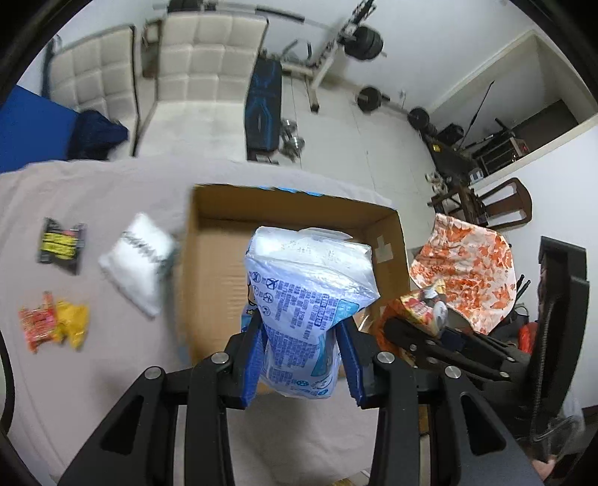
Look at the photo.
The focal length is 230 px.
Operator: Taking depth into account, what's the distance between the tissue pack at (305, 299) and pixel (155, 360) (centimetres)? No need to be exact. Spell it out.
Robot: thirty-two centimetres
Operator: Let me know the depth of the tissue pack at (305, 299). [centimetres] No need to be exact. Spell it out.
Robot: nine centimetres
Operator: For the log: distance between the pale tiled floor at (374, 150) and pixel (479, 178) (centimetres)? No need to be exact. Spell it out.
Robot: one hundred twenty-six centimetres
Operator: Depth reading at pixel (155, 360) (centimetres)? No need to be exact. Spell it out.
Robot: twenty-seven centimetres
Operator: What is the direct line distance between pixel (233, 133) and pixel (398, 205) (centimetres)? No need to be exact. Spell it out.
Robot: one hundred thirty-six centimetres
